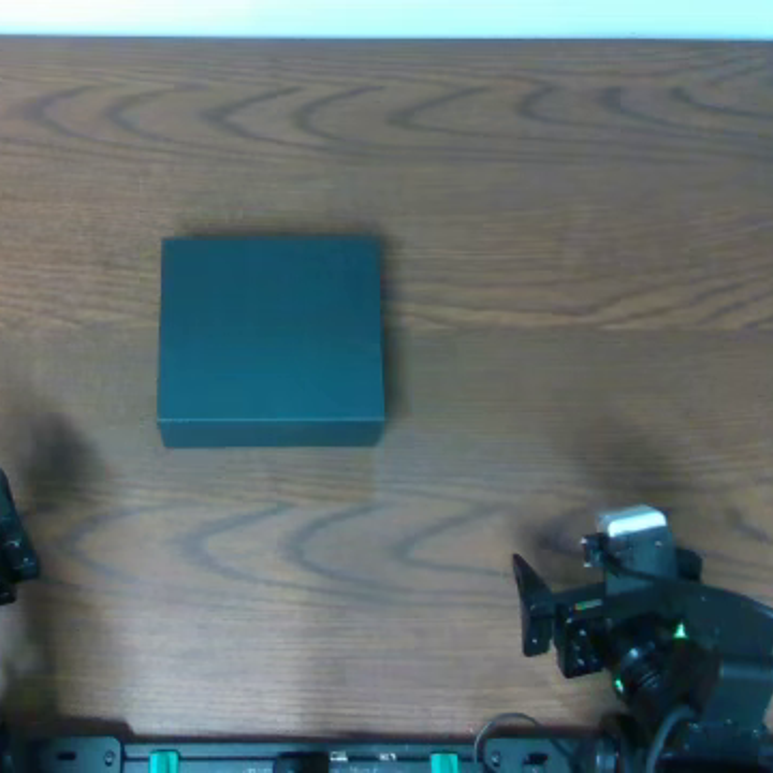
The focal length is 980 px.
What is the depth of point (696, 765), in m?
0.620
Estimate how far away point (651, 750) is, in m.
0.619
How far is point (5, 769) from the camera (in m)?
0.694
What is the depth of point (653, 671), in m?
0.670
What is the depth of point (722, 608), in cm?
61.7
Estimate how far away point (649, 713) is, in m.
0.656
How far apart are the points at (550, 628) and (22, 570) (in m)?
0.402
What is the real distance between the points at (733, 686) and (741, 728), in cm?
3.9
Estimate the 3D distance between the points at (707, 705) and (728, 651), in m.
0.037
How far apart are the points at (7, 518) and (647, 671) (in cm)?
46.2
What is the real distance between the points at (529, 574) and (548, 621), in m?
0.042
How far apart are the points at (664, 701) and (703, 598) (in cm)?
8.0
